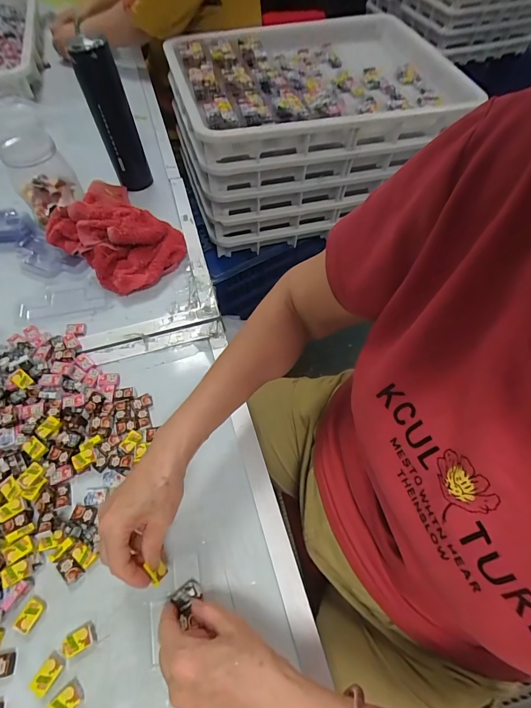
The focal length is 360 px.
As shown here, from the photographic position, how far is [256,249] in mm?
907

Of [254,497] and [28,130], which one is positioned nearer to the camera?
[254,497]

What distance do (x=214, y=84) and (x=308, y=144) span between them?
249 mm

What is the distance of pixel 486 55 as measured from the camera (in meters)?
1.50

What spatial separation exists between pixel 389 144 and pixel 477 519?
780 millimetres

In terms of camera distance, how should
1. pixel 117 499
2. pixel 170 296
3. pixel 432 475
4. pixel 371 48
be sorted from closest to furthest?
pixel 432 475 < pixel 117 499 < pixel 170 296 < pixel 371 48

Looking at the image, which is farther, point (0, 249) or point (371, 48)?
point (371, 48)

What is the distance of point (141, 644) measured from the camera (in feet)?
1.12

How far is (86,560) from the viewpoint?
36.9 centimetres

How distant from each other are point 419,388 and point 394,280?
0.265 feet

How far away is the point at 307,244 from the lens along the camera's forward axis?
969 mm

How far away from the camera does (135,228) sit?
0.54 meters

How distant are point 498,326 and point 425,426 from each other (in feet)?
0.27

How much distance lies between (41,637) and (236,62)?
1.07m

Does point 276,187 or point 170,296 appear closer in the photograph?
point 170,296

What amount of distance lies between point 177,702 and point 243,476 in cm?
20.0

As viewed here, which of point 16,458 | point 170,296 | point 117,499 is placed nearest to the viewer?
point 117,499

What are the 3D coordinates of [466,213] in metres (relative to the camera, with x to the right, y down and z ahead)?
(0.115, -0.080, 0.205)

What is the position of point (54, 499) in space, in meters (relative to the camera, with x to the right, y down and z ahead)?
(-0.236, 0.163, 0.396)

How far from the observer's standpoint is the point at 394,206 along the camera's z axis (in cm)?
25.3

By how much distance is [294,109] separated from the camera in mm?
703

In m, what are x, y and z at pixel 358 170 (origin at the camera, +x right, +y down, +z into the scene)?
(0.205, -0.405, 0.788)

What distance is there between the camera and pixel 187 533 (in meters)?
0.38
